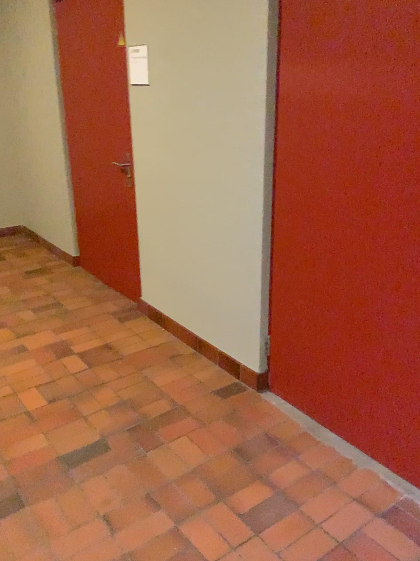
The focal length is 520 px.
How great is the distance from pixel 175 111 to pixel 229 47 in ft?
1.87

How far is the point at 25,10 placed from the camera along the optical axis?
14.3 ft

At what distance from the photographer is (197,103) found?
2.67m

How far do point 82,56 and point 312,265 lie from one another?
258 cm

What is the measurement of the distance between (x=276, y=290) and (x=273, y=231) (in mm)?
286

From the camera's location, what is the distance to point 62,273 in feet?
14.5

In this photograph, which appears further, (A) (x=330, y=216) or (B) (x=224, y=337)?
(B) (x=224, y=337)

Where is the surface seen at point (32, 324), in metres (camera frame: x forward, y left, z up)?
(3.47, 1.17, -0.29)

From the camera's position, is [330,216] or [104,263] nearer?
[330,216]

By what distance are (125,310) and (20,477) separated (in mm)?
1669

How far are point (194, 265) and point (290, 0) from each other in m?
1.48

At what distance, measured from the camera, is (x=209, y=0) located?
7.92 ft

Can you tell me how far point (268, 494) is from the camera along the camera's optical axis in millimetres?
2035

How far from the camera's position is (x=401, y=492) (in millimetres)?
2034

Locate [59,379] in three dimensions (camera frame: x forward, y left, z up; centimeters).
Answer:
(283, 81, -53)

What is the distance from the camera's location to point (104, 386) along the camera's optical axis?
276cm

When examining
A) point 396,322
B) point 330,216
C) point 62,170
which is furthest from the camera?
point 62,170

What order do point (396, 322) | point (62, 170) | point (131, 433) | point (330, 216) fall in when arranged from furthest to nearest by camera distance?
1. point (62, 170)
2. point (131, 433)
3. point (330, 216)
4. point (396, 322)

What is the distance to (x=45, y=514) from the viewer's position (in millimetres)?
1951

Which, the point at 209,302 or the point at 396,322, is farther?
the point at 209,302

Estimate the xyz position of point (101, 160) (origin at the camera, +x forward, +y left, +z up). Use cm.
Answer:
(382, 80, 88)

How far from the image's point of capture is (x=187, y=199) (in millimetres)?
2934

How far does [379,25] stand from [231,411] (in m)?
1.77
